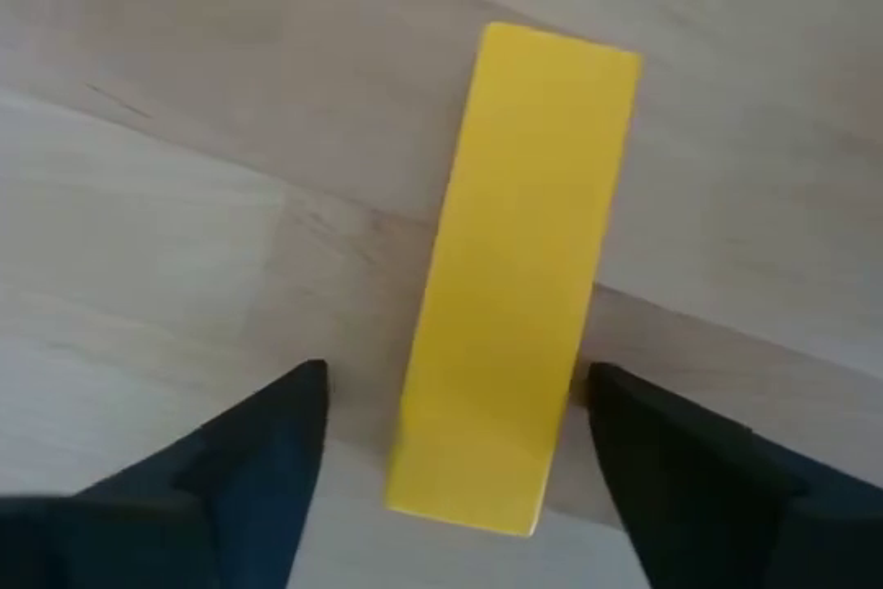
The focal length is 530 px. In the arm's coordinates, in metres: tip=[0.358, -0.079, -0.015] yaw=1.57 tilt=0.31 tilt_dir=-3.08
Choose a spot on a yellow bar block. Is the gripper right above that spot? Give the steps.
Yellow bar block: pixel (519, 278)
Going straight down, the gripper lands at: (462, 380)
Gap right in the picture ≈ 0.007 m
Gap up in the picture ≈ 0.022 m
Picture right, in the arm's axes = (cos(yaw), sin(yaw)) = (cos(1.57), sin(1.57)) = (0.001, 1.000)
Picture up, in the arm's axes = (-sin(yaw), cos(yaw)) = (-1.000, 0.001)
Move = gap right × picture right + gap up × picture up = 0.007 × (0.001, 1.000) + 0.022 × (-1.000, 0.001) = (-0.022, 0.007) m
Goal = tip + move = (0.358, -0.079) + (-0.022, 0.007) = (0.336, -0.072) m
Length of the move = √((-0.022)² + 0.007²) = 0.023 m
Lined up (within 0.02 m)? 0.023 ≥ 0.02, so no
